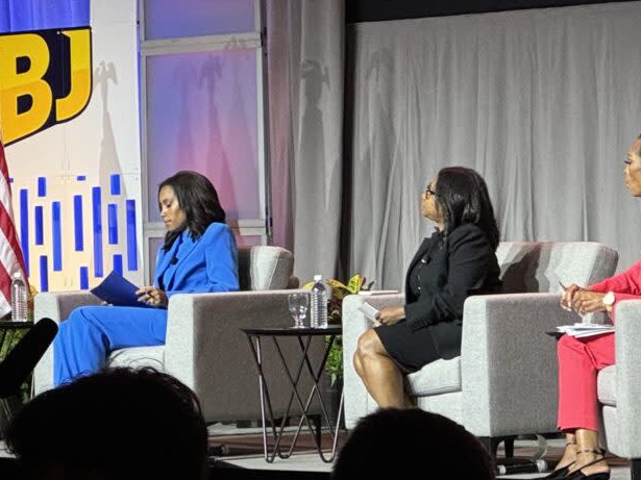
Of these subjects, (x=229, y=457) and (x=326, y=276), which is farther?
(x=326, y=276)

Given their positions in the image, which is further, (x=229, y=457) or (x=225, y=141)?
(x=225, y=141)

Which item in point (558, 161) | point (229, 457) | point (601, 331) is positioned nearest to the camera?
point (601, 331)

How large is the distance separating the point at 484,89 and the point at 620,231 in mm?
1069

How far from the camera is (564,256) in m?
10.6

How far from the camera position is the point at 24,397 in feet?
44.5

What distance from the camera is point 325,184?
14.2m

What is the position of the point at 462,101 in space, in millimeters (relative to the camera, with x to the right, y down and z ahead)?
(692, -677, 13983)

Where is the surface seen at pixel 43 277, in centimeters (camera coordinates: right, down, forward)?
(-152, 21, 1560)

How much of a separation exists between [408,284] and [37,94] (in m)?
5.28

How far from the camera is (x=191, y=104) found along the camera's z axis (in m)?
15.0

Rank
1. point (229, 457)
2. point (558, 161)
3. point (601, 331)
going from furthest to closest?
point (558, 161) → point (229, 457) → point (601, 331)

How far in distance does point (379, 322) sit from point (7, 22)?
5520mm

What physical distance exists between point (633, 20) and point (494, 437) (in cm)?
397

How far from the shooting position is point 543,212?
1363cm

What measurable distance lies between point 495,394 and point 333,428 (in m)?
2.76

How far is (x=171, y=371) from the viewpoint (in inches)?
441

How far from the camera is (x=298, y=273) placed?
14.2 metres

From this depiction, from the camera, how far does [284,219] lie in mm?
14408

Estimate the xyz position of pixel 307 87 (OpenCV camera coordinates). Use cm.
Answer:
(-6, -76, 1422)

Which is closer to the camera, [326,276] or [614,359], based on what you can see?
[614,359]

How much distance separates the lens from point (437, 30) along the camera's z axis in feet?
46.1

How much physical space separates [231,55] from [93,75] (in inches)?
37.9
